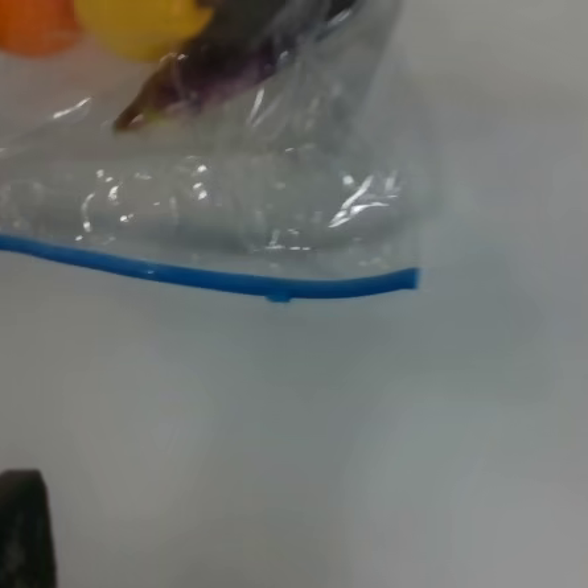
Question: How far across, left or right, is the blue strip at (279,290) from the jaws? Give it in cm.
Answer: Should be 2.5 cm to the left.

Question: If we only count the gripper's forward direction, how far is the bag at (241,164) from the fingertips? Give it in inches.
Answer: About 12.1 in.

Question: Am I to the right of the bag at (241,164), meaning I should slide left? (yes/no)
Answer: yes

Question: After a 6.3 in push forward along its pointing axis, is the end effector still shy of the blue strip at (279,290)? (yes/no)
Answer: yes

